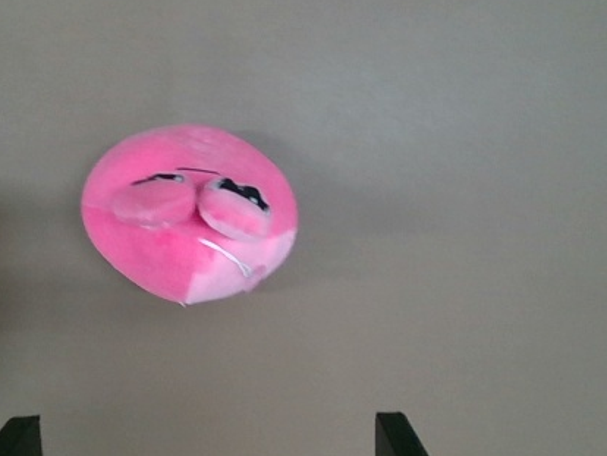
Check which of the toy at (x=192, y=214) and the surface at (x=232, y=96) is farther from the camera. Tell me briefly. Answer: The surface at (x=232, y=96) sits farther back.
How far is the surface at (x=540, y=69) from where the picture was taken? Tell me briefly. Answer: Looks like 22.8 inches.
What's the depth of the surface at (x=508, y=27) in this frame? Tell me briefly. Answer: 22.4 inches from the camera.
